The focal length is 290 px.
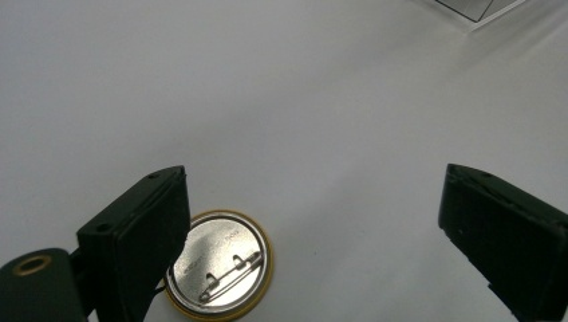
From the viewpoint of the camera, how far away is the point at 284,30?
220mm

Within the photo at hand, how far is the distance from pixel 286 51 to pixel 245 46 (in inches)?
1.13

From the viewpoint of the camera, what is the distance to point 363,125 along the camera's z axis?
0.565ft

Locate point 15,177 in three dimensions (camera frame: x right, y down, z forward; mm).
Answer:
(-129, 8, 138)

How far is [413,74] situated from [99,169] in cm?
20.1

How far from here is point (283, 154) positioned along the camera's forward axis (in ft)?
0.514

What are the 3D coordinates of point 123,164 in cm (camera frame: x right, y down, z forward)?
(-8.1, 0.2, 14.6)

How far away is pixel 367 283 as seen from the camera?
0.404ft

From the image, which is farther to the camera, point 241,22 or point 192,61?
point 241,22

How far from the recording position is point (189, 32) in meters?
0.210

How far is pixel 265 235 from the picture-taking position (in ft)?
0.426

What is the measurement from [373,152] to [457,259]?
65mm

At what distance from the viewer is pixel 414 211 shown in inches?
5.64

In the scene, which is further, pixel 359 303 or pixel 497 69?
pixel 497 69

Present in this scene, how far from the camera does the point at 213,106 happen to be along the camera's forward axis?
0.172m

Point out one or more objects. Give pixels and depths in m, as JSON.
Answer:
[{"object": "round pin badge", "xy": [223, 263], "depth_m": 0.122}]

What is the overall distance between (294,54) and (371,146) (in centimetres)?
8.9
